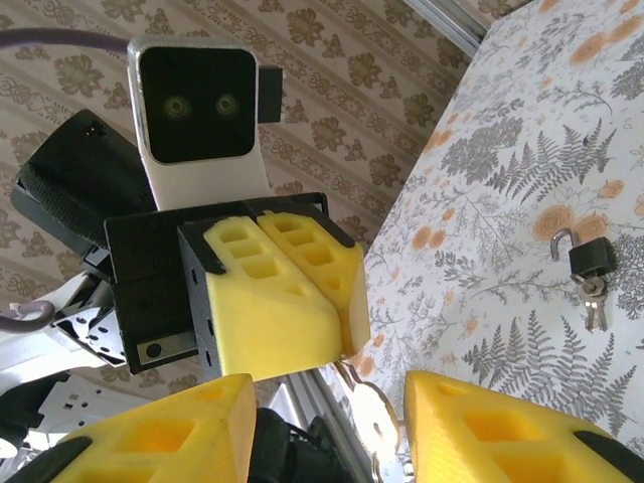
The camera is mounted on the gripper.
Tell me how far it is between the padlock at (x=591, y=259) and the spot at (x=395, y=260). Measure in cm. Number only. 32.0
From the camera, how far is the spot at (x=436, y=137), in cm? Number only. 70.1
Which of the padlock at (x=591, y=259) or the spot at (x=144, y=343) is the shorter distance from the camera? spot at (x=144, y=343)
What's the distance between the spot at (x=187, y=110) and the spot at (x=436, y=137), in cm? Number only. 62.8
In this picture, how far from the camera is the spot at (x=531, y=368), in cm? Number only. 33.2
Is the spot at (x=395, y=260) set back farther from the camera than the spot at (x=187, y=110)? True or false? true
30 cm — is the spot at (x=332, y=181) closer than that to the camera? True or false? false
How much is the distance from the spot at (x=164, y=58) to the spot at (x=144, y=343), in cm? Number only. 10.8
